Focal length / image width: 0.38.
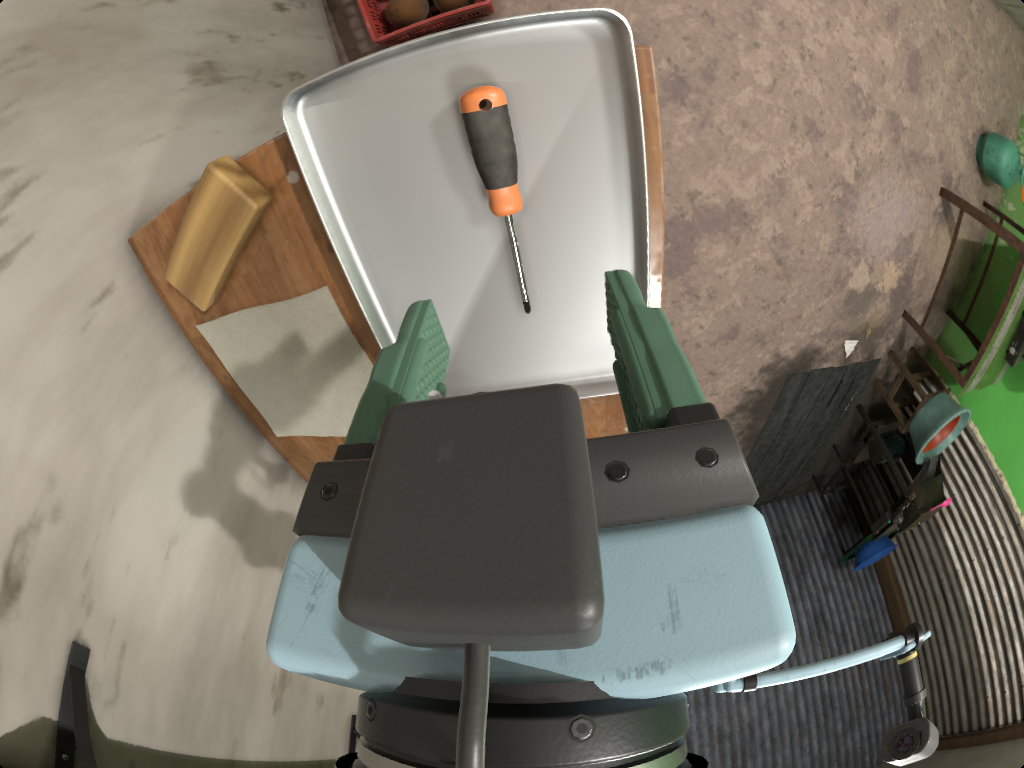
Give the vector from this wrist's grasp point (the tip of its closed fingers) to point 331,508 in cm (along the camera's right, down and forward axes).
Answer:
(-4.3, 5.6, -8.2)

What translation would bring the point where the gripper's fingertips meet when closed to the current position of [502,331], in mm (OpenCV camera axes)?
(-14, -22, 222)

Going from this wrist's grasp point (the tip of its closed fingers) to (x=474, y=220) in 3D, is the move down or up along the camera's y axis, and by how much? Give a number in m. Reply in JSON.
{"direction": "up", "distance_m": 0.106}

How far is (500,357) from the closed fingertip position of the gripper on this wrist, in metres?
0.246

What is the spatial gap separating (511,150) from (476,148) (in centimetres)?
2.4

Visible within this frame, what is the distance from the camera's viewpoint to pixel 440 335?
0.157 metres

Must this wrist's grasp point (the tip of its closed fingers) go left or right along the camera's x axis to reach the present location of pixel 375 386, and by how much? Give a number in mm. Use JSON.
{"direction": "left", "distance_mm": 47}

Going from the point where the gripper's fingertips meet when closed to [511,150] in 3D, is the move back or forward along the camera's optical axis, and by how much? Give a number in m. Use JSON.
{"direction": "forward", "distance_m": 0.079}

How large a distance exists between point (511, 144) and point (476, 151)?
25 millimetres

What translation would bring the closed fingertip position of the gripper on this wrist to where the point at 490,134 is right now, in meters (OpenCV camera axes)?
(-0.019, -0.139, 0.066)

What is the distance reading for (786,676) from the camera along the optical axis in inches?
10.23

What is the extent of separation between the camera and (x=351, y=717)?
51.8 cm

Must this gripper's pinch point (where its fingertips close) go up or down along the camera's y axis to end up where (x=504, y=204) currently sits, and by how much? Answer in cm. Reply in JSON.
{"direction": "up", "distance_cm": 10.4}

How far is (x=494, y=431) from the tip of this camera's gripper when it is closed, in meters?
0.110

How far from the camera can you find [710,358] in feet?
4.980

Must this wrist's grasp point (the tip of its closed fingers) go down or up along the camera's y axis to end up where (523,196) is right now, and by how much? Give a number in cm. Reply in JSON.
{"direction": "up", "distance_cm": 12.0}

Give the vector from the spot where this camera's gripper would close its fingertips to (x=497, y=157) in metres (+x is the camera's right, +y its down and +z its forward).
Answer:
(-0.014, -0.127, 0.079)

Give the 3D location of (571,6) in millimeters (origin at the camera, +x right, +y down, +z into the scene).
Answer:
(159, -1008, 664)

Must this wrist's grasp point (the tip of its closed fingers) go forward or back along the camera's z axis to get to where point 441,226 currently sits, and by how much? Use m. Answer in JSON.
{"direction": "forward", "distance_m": 0.145}

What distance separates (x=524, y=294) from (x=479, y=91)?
0.584 ft
